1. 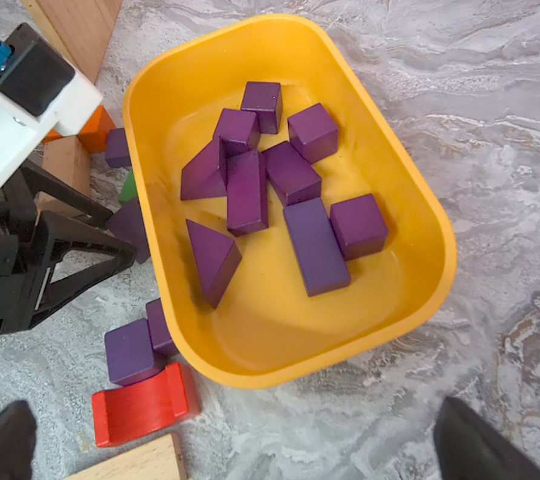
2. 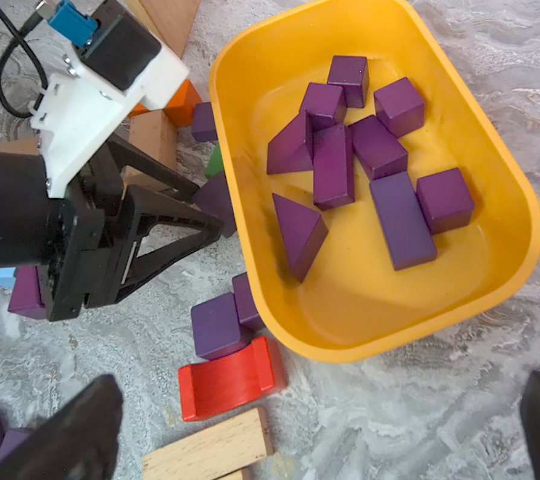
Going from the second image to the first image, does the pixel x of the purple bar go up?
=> no
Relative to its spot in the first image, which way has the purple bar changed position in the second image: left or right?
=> right
